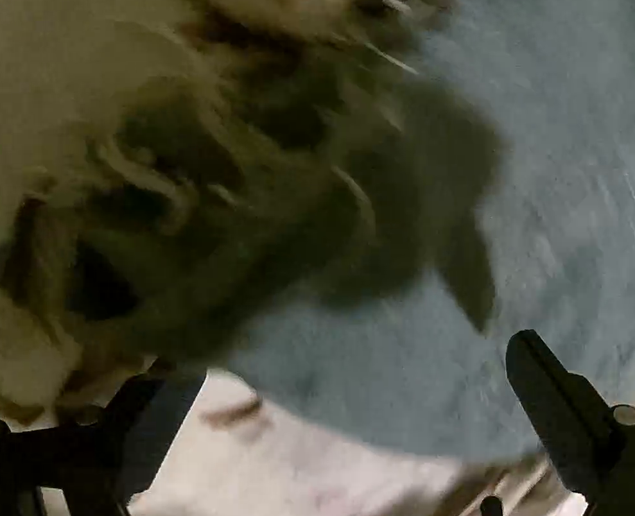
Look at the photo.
Looking through the camera, the spot at pixel (268, 506) is about 7 inches away.
The nearer to the camera, of the spot at pixel (564, 39) and the pants at (564, 183), is the spot at pixel (564, 39).
In this image, the depth of the spot at pixel (553, 104) is roughly 5 inches.
The camera is separated from the spot at pixel (466, 196) by 5 inches.
The distance from the camera to the spot at pixel (529, 186) is 5 inches.
